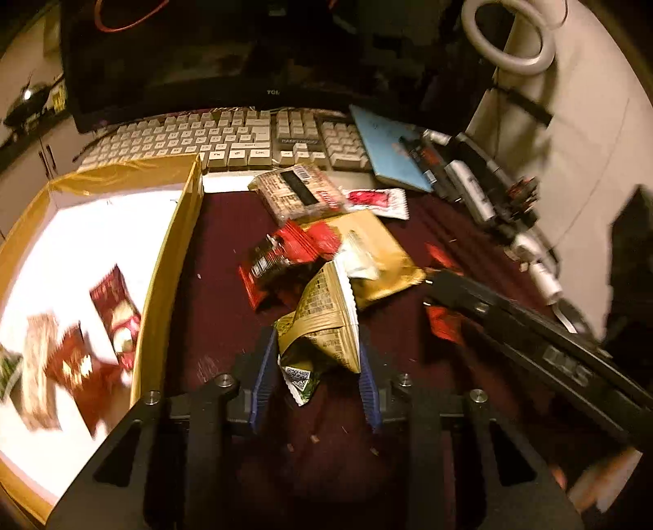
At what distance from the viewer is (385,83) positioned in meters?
0.298

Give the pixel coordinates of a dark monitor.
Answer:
[203, 53]

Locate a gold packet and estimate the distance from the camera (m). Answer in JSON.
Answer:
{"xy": [380, 252], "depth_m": 0.175}

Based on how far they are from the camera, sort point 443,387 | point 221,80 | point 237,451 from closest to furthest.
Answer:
point 237,451
point 443,387
point 221,80

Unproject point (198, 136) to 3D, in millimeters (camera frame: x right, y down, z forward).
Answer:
(-146, -166, 263)

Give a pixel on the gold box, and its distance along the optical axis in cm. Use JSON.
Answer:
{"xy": [171, 260], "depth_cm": 14.2}

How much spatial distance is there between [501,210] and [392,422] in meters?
0.264

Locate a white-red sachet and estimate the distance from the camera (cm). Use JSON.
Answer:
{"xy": [380, 201], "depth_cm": 24.4}

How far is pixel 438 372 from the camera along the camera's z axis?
147 mm

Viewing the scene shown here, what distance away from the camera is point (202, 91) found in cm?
27.5

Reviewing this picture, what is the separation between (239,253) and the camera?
192 millimetres

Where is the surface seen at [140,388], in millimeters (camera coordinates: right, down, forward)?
(-76, 53, 82)

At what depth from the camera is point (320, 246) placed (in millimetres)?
161

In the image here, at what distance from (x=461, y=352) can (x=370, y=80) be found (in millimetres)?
373

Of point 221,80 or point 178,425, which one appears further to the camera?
point 221,80

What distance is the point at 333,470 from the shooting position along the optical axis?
4.04 inches

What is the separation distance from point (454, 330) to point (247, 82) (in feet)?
1.259

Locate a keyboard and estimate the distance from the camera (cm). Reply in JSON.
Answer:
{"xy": [228, 139], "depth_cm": 26.6}

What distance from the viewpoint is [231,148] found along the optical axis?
0.840 ft

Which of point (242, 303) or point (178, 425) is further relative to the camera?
point (242, 303)

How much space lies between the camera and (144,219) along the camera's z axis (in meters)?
0.199

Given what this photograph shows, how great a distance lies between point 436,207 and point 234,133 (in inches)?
10.40

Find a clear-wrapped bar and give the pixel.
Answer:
(298,196)
